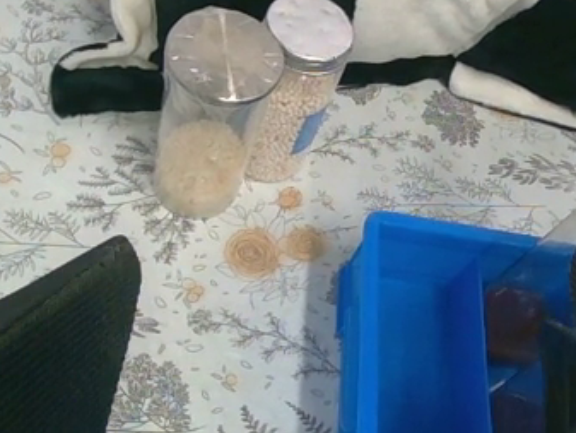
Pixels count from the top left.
How wide is the grey-lidded jar at (221, 48), for grasping purposes?
(1) 0.06 m
(2) 0.02 m
(3) 0.04 m
-> (1)
